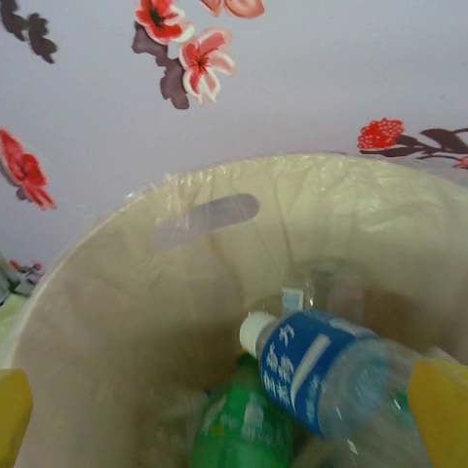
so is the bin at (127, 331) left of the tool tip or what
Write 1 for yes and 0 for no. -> 1
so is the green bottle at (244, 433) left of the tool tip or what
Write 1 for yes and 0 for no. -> 0
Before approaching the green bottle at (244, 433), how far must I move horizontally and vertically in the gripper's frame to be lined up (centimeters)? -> Move 1.7 cm right and 12.3 cm down.
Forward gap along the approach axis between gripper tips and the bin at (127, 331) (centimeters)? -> The bin at (127, 331) is 15.7 cm ahead.
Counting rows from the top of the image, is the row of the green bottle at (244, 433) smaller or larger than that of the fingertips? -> The row number is larger for the green bottle at (244, 433).
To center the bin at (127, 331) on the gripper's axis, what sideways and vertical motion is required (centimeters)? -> Move the gripper 6.4 cm left and 11.1 cm down.
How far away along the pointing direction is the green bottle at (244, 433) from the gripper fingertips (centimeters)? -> I'd say 8.1 cm.
